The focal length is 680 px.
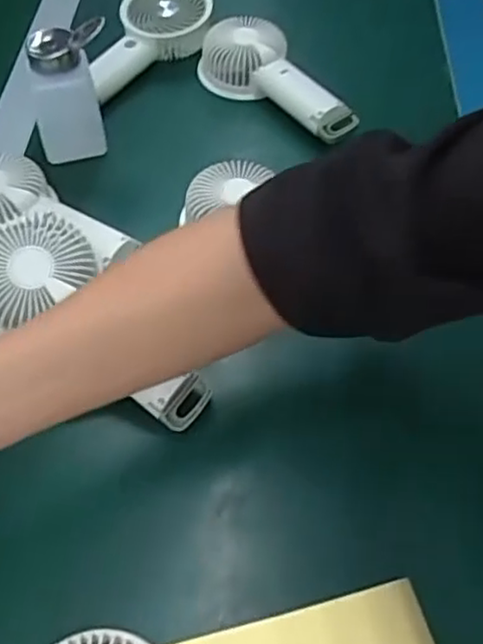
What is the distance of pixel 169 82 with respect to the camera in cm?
62.8

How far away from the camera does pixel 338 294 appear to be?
34.0 cm

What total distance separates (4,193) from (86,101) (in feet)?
0.34

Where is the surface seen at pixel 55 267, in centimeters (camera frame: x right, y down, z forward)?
(-12.0, -3.6, 43.2)

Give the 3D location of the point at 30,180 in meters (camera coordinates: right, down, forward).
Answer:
(-0.167, -0.113, 0.524)

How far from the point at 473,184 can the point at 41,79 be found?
0.36 meters

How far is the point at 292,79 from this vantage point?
59.1cm

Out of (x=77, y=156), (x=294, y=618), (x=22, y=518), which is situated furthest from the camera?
(x=77, y=156)

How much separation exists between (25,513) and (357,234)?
0.32 meters

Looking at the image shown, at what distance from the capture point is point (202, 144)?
2.012 ft

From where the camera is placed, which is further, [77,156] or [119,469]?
[77,156]

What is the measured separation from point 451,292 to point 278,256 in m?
0.09

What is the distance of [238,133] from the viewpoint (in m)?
0.62

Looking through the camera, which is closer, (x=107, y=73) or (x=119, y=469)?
(x=119, y=469)

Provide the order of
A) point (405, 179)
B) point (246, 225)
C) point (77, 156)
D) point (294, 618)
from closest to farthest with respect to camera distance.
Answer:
point (294, 618)
point (405, 179)
point (246, 225)
point (77, 156)

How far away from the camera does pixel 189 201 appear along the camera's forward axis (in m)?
0.52

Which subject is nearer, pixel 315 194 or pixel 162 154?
pixel 315 194

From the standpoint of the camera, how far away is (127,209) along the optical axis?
57.5cm

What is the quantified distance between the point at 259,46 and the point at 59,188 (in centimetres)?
22.6

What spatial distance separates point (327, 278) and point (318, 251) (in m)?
0.01

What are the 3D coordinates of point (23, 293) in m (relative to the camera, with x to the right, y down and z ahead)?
(-0.138, -0.019, 0.425)

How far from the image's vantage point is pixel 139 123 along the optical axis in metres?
0.60

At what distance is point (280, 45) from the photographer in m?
0.61
